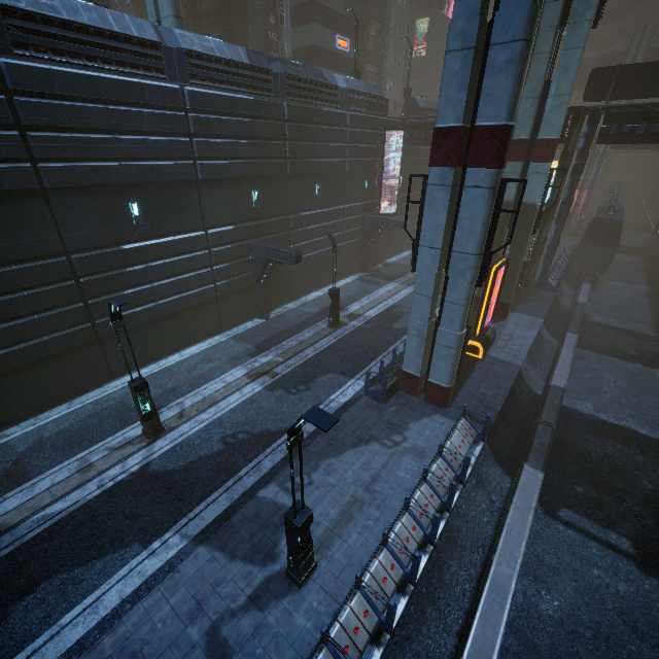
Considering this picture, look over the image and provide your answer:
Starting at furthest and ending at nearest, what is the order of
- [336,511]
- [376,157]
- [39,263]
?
[376,157] > [39,263] > [336,511]

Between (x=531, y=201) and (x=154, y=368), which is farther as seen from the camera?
(x=531, y=201)

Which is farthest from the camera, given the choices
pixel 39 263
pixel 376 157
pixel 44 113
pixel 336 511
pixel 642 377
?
pixel 376 157

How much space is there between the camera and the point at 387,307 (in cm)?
2302

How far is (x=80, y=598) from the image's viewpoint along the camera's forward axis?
7.93m

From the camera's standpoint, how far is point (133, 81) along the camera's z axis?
12.5 meters

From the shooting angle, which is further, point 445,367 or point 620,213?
point 620,213

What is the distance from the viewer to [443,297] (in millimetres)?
12492

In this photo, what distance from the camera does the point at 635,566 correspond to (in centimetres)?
962

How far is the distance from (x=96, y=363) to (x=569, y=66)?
84.1ft

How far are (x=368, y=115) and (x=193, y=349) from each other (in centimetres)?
2054

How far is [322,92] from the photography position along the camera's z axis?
68.4 feet

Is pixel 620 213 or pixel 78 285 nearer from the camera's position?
pixel 78 285

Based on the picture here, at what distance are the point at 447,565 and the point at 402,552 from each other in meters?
1.87

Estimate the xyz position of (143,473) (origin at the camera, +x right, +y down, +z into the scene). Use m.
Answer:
(-6.22, 4.81, 11.03)

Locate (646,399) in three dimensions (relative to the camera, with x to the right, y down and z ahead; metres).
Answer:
(15.62, 3.43, 16.25)

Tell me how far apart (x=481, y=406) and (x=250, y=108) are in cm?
1801

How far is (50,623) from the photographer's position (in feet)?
24.6

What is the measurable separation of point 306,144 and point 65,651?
2291 cm

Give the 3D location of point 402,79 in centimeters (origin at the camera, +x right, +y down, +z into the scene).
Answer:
(1044, -3590, 4738)

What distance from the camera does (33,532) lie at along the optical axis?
30.5 ft

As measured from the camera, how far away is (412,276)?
28906mm

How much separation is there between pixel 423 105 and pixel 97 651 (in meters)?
39.2
